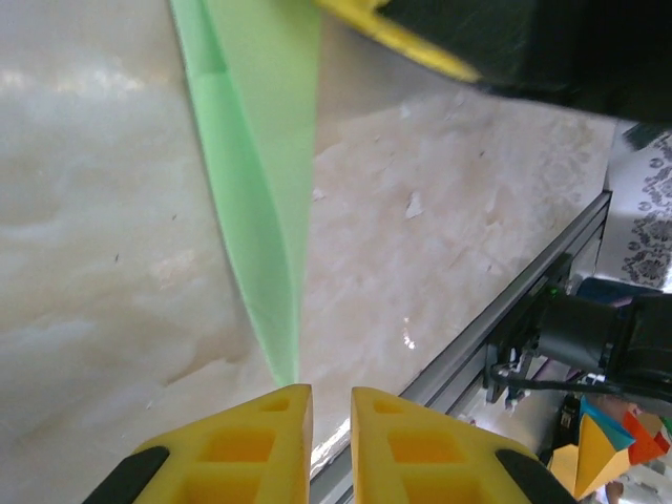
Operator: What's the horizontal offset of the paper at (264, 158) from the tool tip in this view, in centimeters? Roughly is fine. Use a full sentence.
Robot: The left-right offset of the paper at (264, 158) with respect to the end effector is 2 centimeters to the left.
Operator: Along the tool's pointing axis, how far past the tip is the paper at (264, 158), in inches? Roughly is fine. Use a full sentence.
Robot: To be level with the paper at (264, 158), the gripper must still advance 2 inches.
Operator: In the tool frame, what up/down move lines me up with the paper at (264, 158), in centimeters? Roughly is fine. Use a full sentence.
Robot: The gripper's vertical error to the paper at (264, 158), expressed in its own frame, is 5 centimeters up.
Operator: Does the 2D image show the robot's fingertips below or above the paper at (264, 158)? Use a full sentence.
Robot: In the 2D image, the robot's fingertips are below the paper at (264, 158).
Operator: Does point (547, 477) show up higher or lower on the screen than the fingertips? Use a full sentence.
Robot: In the picture, point (547, 477) appears lower than the fingertips.
